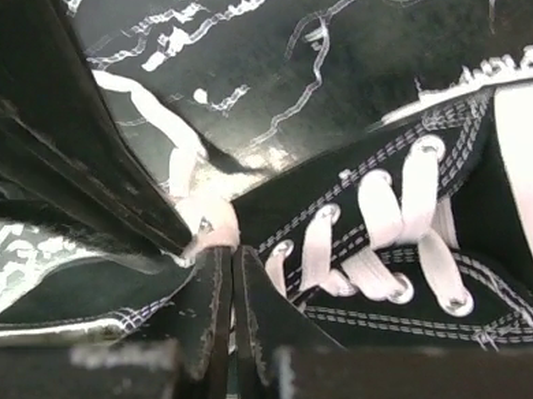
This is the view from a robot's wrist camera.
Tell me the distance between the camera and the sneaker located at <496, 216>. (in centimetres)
In this image, the depth of the sneaker located at <496, 216> is roughly 14 centimeters.
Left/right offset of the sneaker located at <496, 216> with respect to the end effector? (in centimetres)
Laterally, the sneaker located at <496, 216> lies away from the gripper tips by 7 centimeters right.
